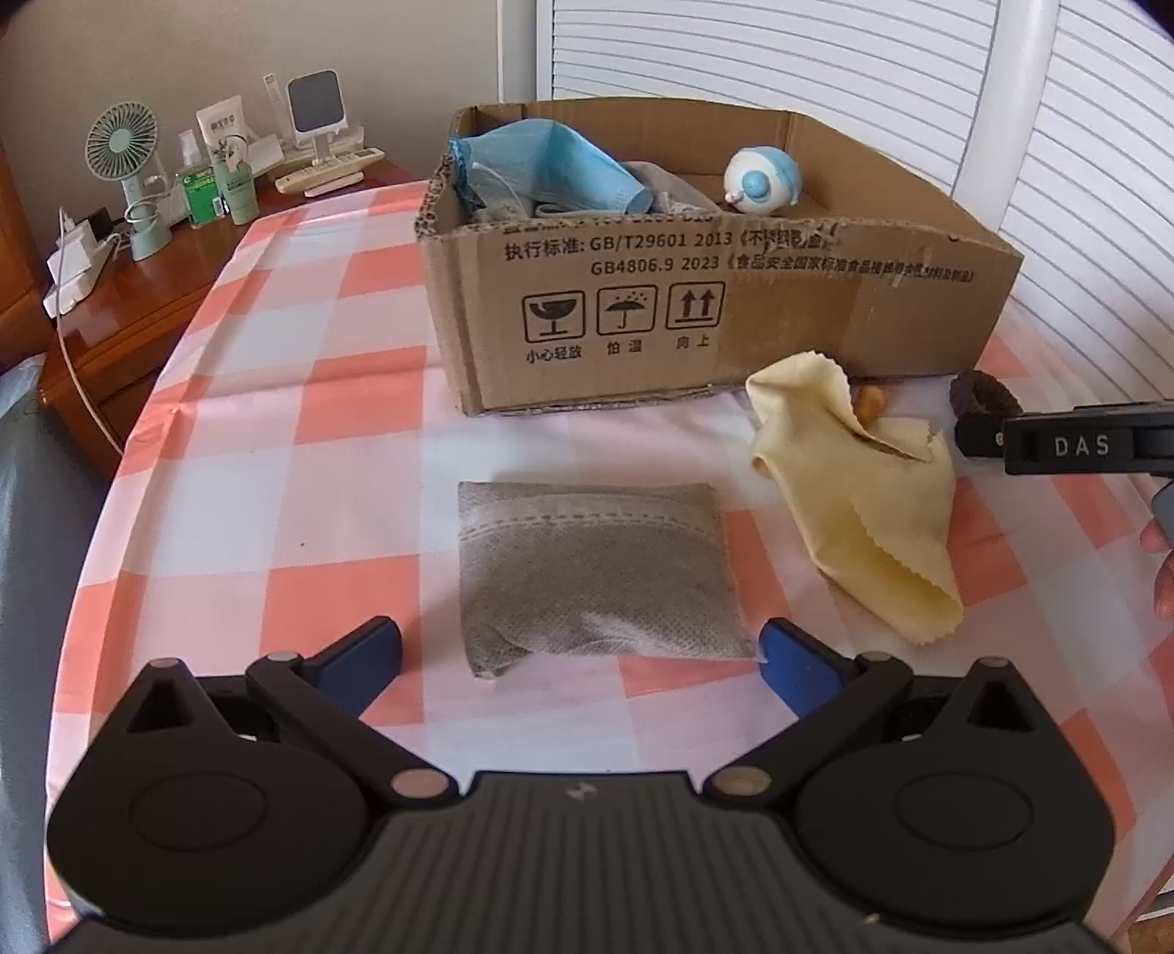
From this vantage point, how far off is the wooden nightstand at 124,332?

36.9 centimeters.

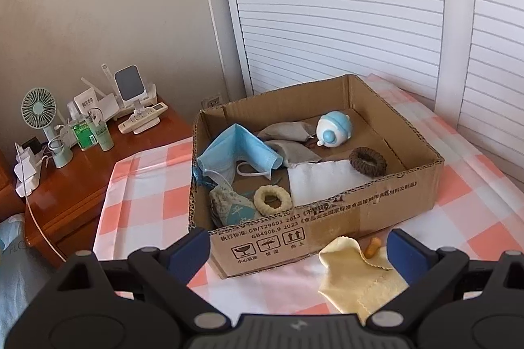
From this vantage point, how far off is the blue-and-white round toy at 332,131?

39.5 centimeters.

